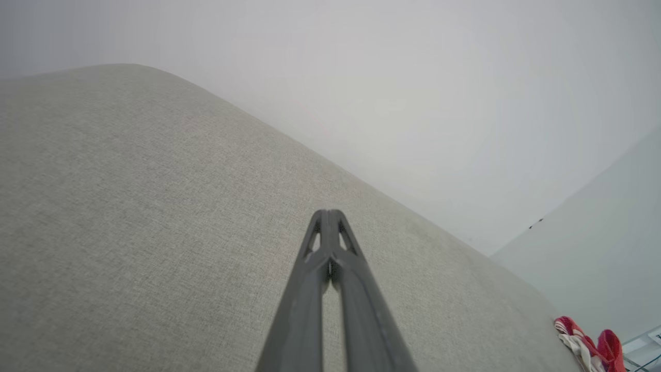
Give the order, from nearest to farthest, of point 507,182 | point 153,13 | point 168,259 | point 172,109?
point 168,259 → point 172,109 → point 153,13 → point 507,182

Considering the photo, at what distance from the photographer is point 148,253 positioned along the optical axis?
0.600ft

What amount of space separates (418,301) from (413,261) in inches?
2.62

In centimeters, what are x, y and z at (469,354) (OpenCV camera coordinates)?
(15.6, 19.9, 26.8)

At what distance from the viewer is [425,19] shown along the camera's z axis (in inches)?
20.00

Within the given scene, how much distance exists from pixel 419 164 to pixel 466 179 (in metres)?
0.141

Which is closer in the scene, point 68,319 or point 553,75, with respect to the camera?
point 68,319

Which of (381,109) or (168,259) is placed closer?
(168,259)

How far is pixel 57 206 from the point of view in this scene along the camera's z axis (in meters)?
0.174

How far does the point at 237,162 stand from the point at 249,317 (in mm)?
187

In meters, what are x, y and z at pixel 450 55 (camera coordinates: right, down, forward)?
(0.262, -0.253, 0.538)

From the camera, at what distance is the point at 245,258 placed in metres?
0.219

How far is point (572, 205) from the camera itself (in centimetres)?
71.8

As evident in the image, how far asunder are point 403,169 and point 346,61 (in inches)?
12.11

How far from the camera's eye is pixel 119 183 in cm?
21.4

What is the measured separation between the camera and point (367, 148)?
651mm

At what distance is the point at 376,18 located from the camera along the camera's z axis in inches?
20.20

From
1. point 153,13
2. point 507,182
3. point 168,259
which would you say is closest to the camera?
point 168,259

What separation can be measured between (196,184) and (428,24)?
1.734 ft

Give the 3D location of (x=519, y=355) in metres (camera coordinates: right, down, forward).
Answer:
(0.250, 0.238, 0.311)

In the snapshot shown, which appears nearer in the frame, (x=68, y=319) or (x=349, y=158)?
(x=68, y=319)

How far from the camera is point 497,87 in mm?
563

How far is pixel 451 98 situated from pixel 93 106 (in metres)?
0.635
